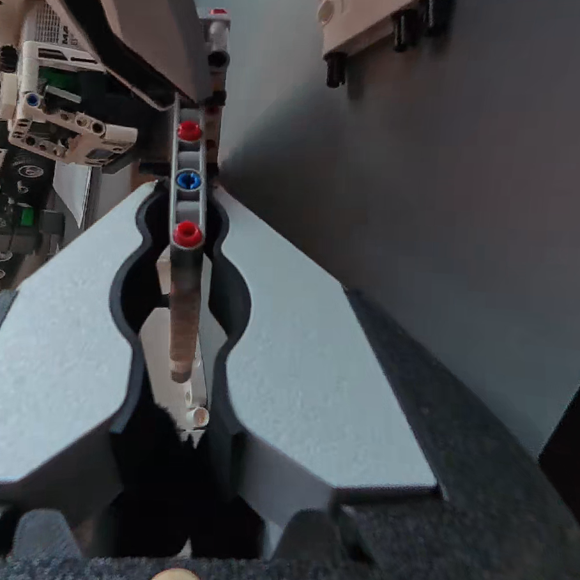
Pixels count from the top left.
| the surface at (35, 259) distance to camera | 53.9 cm |
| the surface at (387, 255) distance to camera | 13.5 cm |
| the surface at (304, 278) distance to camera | 10.3 cm |
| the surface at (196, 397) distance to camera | 21.2 cm |
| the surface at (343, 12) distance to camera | 13.7 cm |
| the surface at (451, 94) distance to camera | 11.9 cm |
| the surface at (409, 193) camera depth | 12.9 cm |
